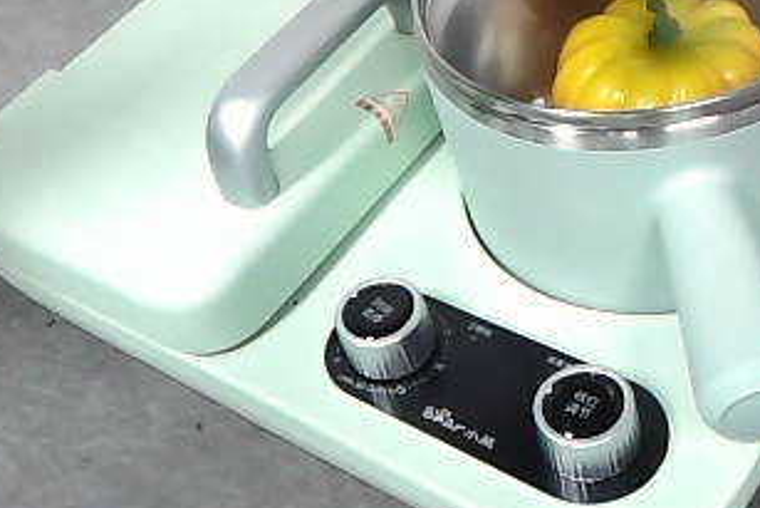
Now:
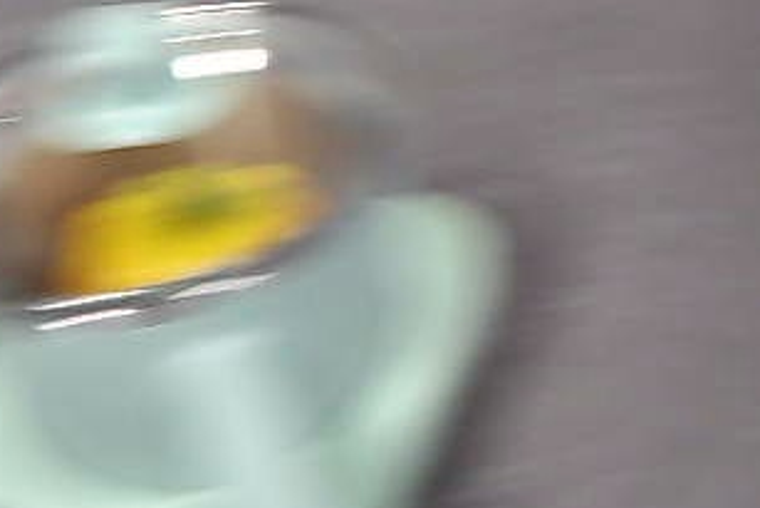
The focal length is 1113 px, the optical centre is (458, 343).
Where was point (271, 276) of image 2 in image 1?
[744, 116]
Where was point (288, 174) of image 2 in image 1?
[759, 12]
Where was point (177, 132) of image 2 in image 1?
out of view
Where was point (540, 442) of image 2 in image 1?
out of view
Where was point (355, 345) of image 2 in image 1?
out of view
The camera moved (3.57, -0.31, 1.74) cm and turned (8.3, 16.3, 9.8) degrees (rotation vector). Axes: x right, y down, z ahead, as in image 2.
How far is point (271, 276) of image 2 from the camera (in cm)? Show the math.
Same point in image 1: (744, 116)
Lens distortion: small
With the camera's turn undone = (744, 116) rotated by (-8.3, -16.3, -9.8) degrees = (393, 268)
Shift in x = 393 − 271 = 122 px
Pixels from centre = 393 − 458 = -65 px
Depth = (focal length × move right − pixels from centre × move ahead) ÷ shift = (1113 × 3.57 − (-65) × 1.74) ÷ 122 = (3973.41 − (-113.1)) ÷ 122 = 4086.51 ÷ 122 = 33.5 cm
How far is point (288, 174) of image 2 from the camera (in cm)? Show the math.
Same point in image 1: (759, 12)
Lens distortion: small
With the camera's turn undone = (759, 12) rotated by (-8.3, -16.3, -9.8) degrees = (389, 171)
Shift in x = 389 − 288 = 101 px
Pixels from centre = 389 − 458 = -69 px
Depth = (focal length × move right − pixels from centre × move ahead) ÷ shift = (1113 × 3.57 − (-69) × 1.74) ÷ 101 = (3973.41 − (-120.06)) ÷ 101 = 4093.47 ÷ 101 = 40.5 cm
